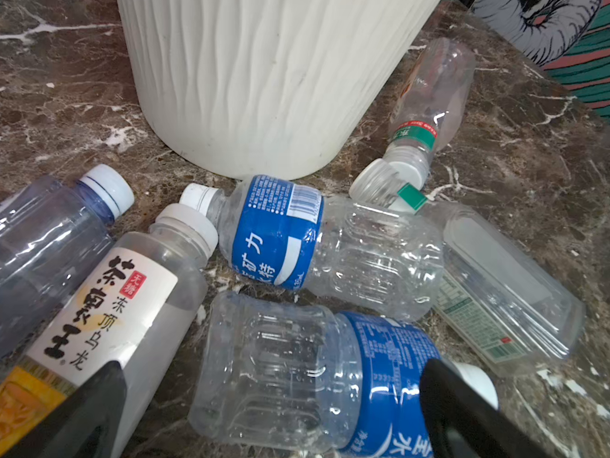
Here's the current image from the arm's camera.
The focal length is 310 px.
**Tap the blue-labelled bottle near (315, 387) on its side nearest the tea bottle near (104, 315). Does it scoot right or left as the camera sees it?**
right

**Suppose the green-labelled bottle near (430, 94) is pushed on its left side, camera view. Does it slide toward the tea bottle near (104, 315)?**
no

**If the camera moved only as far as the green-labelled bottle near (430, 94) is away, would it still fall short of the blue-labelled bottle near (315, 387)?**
no

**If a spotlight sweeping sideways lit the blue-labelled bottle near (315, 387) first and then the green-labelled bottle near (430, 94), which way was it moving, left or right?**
right

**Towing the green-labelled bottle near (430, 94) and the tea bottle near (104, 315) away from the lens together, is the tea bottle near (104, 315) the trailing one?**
yes

